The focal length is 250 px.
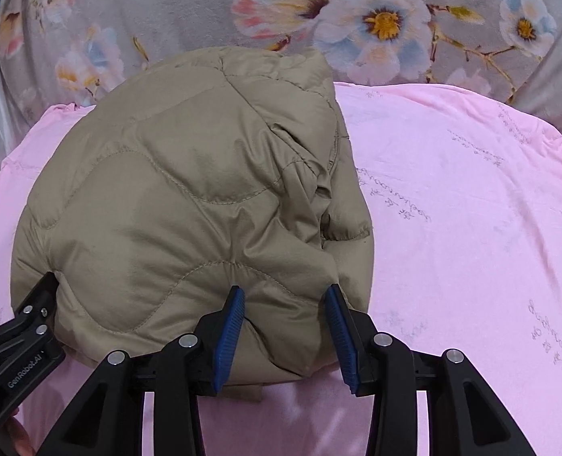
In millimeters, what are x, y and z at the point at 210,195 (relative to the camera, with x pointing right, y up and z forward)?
(-32, 15, 110)

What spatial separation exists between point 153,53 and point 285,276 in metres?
0.514

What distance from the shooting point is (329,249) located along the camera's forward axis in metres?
0.128

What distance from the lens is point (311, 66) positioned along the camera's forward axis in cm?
16.0

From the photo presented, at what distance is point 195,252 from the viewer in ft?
0.351

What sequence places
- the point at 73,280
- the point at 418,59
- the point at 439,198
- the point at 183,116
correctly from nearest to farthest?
the point at 73,280 → the point at 183,116 → the point at 439,198 → the point at 418,59

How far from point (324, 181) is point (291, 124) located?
36mm

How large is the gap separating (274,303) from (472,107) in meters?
0.483

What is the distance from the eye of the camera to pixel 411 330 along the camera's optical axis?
0.129 m

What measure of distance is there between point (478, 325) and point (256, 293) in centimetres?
15.0

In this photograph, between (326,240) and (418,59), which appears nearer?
(326,240)

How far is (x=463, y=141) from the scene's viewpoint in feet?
0.899

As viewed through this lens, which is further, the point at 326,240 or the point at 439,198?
the point at 439,198

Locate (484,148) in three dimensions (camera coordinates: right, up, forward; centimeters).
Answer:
(30.0, 12.0, 26.2)

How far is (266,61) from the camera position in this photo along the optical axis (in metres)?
0.164

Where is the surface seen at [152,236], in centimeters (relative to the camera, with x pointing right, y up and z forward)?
(-5.6, -0.4, 9.8)

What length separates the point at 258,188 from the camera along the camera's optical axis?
4.63 inches

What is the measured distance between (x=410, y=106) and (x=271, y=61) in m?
0.283

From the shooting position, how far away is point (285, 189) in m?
0.119

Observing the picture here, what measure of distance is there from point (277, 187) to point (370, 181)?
0.139 m

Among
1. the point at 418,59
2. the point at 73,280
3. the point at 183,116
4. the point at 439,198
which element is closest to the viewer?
the point at 73,280

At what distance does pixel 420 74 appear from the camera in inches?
13.68

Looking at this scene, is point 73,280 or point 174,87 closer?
point 73,280
